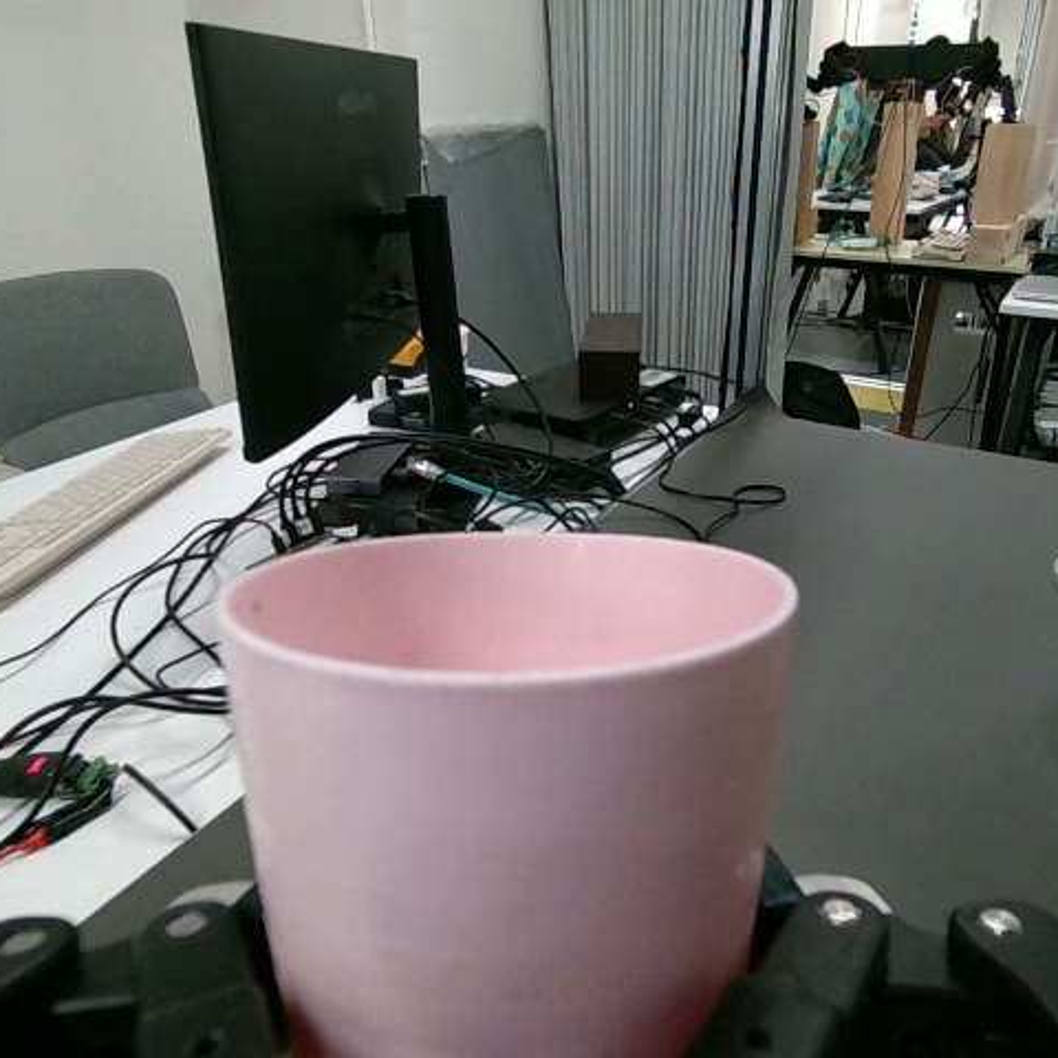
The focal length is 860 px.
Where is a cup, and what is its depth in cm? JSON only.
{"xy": [508, 739], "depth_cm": 7.9}
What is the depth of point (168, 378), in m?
1.79
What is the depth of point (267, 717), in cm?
8.5
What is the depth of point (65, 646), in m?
0.73
